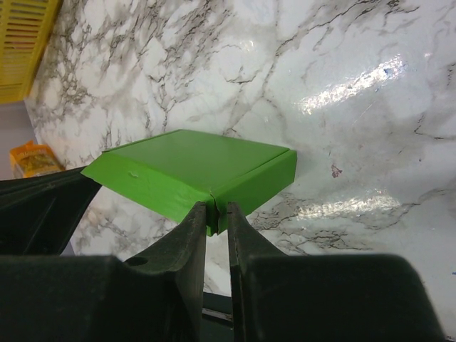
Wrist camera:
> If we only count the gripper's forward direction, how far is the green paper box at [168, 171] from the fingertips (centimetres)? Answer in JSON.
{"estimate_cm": 3.4}
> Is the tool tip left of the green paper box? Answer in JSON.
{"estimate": false}
